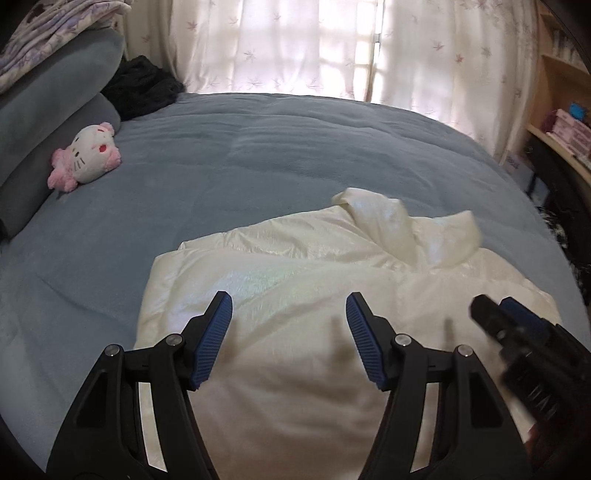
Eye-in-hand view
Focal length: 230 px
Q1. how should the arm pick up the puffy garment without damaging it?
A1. Pinch a fold of the fabric gently and lift slowly so the shiny shell doesn't snag or tear.

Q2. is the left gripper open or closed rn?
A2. It's open, with a wide gap between the jaws.

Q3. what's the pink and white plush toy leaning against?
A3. the grey-blue pillows

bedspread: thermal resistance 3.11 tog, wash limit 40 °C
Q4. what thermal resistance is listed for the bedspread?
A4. 3.11 tog

Q5. Estimate the camera's range to the blue bed cover located at (259, 155). Reply in plain English.
A5. The estimated depth of the blue bed cover located at (259, 155) from the camera is 49.4 centimeters.

